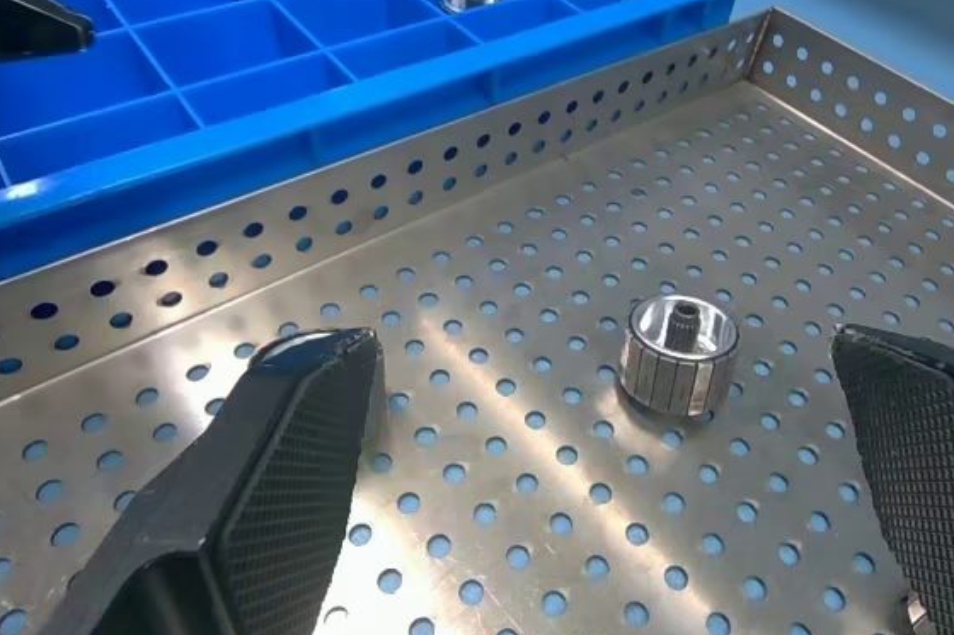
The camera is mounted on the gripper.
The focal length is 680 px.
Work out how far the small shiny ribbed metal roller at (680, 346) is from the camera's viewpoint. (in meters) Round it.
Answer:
Depth: 0.21 meters.
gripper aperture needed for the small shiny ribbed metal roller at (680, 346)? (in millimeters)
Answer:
My estimate is 34 millimeters.
